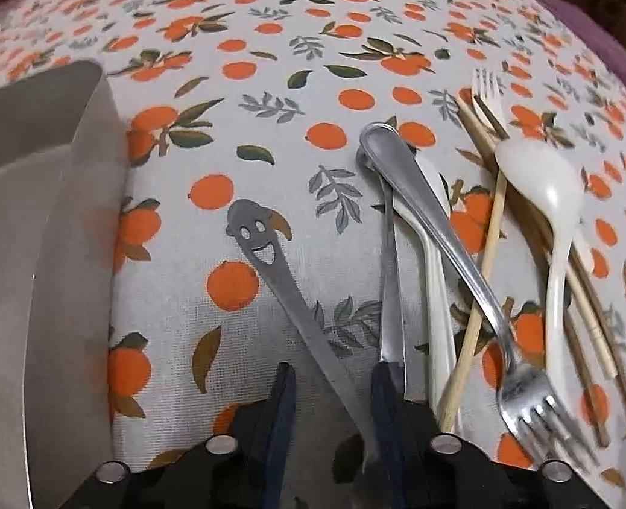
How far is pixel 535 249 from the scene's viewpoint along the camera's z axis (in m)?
0.166

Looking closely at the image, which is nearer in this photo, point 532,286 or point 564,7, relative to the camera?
point 532,286

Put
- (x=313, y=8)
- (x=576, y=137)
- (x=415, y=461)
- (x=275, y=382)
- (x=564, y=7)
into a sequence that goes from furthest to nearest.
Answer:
1. (x=564, y=7)
2. (x=313, y=8)
3. (x=576, y=137)
4. (x=275, y=382)
5. (x=415, y=461)

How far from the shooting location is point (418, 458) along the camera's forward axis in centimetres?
7.2

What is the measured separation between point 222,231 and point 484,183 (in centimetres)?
13.8

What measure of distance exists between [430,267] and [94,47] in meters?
0.312

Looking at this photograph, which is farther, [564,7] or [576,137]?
[564,7]

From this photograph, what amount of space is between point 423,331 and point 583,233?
12.8 centimetres

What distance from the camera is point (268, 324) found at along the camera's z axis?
0.138m

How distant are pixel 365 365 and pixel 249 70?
0.192m

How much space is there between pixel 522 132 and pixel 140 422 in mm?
270

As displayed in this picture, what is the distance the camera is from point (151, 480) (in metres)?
0.069

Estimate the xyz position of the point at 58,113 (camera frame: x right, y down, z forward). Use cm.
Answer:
(-13.9, -7.9, 15.6)

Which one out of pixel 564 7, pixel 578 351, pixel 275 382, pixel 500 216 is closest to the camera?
pixel 275 382

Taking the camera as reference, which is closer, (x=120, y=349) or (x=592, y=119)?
(x=120, y=349)

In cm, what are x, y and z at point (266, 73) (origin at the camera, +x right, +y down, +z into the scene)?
(-3.1, -11.7, 21.8)

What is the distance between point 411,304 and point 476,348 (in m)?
0.033

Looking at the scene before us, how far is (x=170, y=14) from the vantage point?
0.877ft

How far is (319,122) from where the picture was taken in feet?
0.642

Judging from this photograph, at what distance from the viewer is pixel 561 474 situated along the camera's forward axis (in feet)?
0.182

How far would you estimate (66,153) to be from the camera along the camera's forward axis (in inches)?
6.76

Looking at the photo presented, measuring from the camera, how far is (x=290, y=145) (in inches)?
7.28

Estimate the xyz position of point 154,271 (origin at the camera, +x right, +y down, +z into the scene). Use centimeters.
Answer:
(-6.6, 0.6, 14.5)
